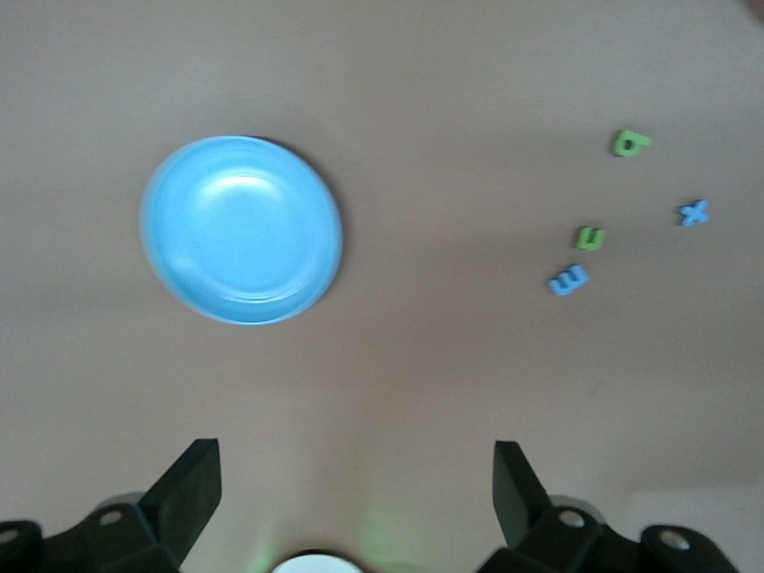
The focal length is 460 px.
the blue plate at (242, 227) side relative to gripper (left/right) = Left
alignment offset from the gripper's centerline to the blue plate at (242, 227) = 14.3 centimetres left, 10.2 centimetres up
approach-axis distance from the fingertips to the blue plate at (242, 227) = 34.1 centimetres
